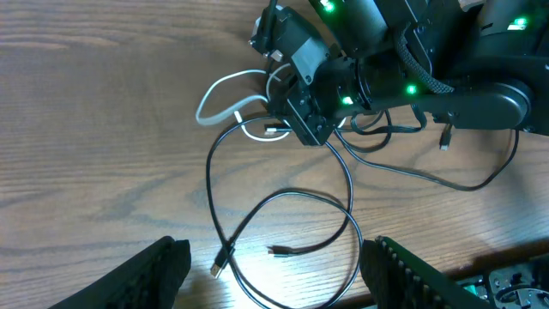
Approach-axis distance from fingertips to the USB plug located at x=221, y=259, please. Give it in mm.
182 millimeters

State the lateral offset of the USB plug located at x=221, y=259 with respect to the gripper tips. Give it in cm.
6.8 centimeters left

